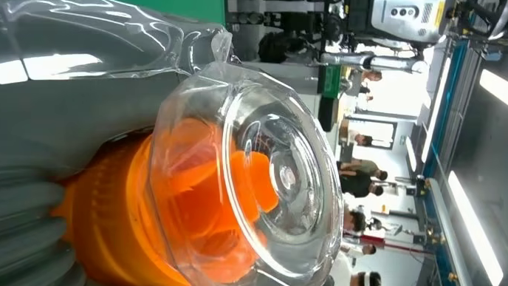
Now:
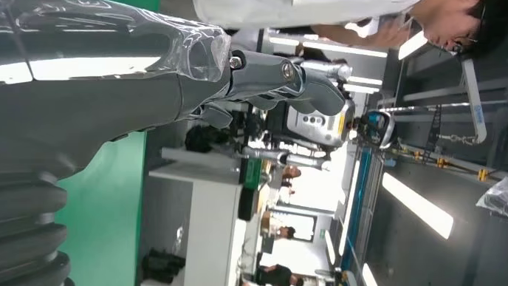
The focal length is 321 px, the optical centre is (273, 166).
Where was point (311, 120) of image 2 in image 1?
[402, 12]
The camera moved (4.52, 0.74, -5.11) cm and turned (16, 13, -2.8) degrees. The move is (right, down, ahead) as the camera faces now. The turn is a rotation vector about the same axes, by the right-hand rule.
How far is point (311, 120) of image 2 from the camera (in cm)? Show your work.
In image 1: (402, 12)
Lens distortion: small
Corrected for the turn = (402, 12) rotated by (-16, -13, 2.8) degrees = (320, 121)
Parallax in x = 320 - 311 = 9 px, too small to triangulate
Estimated depth ≈ 174.1 cm
